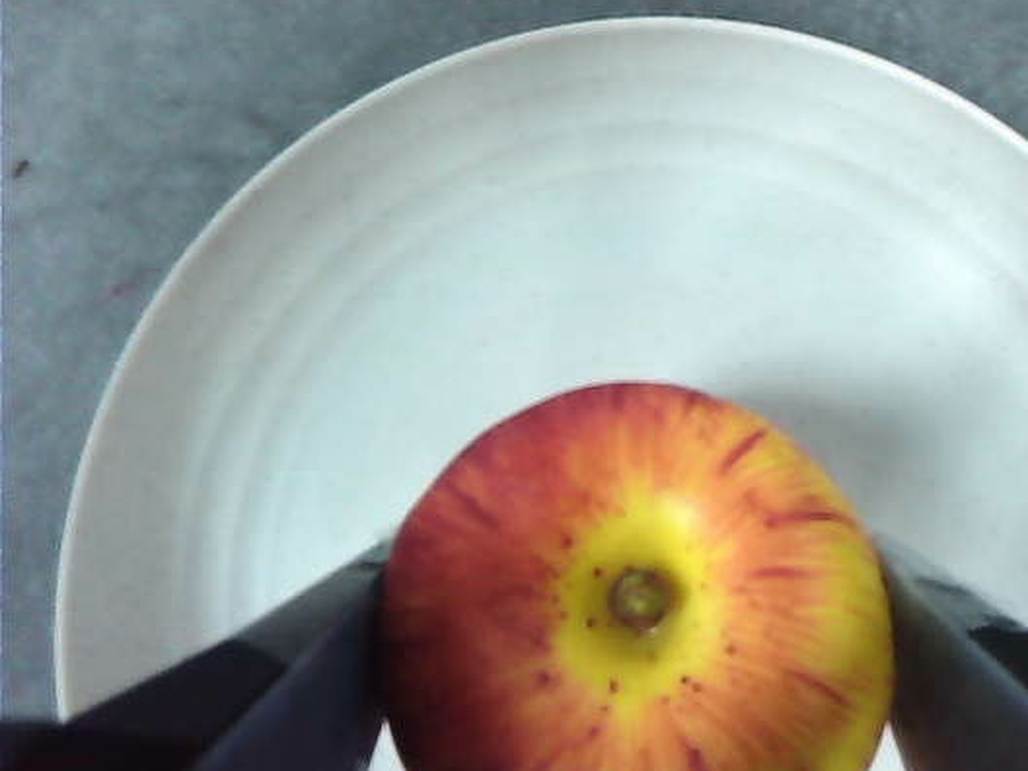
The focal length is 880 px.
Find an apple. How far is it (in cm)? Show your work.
Pixel: (633, 596)
Endpoints: (378, 621), (888, 621)
Size in pixels = 888 − 378 = 510 px
Physical size ≈ 6.2 cm
Distance from the camera = focal length × physical size ÷ size in pixels = 880 × 6.2 ÷ 510 = 10.7 cm
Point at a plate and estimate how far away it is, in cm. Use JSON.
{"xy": [754, 217], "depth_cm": 17.6}
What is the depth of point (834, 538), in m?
0.106
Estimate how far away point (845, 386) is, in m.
0.169
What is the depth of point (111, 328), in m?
0.196
